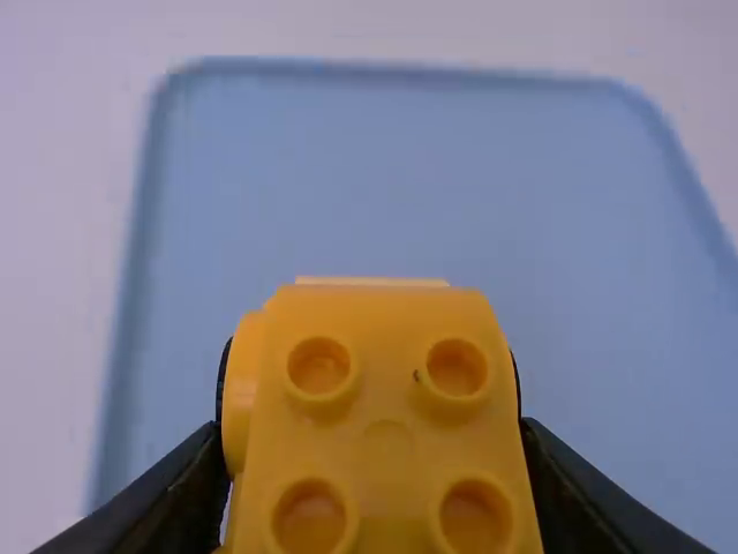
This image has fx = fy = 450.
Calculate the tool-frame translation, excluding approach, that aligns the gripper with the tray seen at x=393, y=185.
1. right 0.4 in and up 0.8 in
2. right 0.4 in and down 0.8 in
1

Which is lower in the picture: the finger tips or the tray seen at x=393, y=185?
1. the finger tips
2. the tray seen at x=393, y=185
1

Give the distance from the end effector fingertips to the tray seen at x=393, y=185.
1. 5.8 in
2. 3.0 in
1

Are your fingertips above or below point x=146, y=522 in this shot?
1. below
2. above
2

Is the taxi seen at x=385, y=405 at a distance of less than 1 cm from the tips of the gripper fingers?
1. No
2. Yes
1

